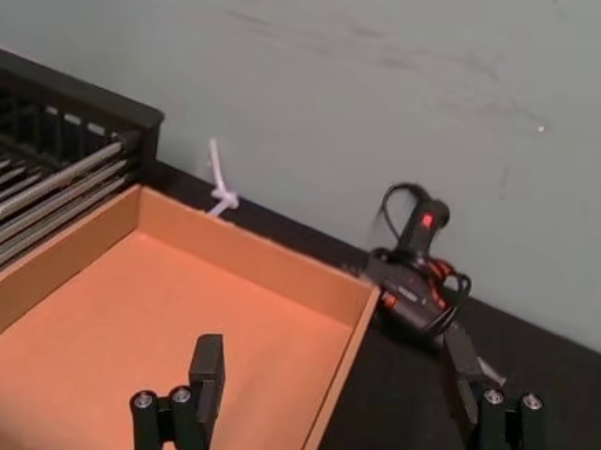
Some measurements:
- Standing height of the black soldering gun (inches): 2.7
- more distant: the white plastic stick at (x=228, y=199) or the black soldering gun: white plastic stick
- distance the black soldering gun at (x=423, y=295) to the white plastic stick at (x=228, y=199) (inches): 7.5
